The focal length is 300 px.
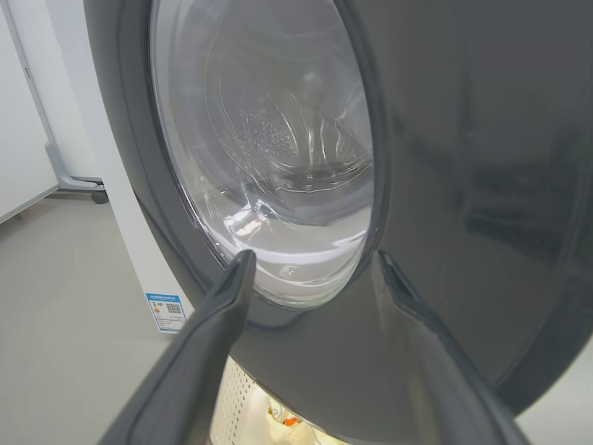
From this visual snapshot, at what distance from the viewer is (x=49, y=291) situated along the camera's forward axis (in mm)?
788

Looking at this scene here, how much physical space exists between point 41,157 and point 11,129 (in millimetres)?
133

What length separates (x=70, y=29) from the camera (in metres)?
0.344

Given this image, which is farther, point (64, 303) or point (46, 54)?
point (46, 54)

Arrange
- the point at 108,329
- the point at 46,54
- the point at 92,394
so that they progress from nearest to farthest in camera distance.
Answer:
the point at 92,394 → the point at 108,329 → the point at 46,54

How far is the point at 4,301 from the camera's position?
75.6 centimetres

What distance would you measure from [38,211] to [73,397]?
0.864 metres

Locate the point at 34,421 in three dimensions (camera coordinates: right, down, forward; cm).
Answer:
(-44.6, 34.0, 51.9)

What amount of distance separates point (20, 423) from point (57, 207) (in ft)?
2.824

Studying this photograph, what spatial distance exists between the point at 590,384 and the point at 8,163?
1611 millimetres

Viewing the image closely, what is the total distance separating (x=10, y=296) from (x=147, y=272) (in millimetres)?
513

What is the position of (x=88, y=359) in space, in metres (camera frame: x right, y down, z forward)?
(-0.417, 0.274, 0.622)

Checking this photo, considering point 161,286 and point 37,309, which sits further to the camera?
point 37,309

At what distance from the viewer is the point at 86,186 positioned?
1.163 meters

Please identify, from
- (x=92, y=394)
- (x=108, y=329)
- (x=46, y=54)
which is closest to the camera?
(x=92, y=394)

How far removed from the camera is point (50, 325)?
27.35 inches

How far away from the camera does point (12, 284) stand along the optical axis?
80.6 cm

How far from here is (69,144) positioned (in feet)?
3.663

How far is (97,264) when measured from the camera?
2.873ft

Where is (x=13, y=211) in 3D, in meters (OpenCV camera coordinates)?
(-0.913, -0.037, 0.992)

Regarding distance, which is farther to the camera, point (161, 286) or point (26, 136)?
point (26, 136)

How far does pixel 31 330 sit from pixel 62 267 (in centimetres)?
22.7

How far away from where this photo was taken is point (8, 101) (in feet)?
3.075
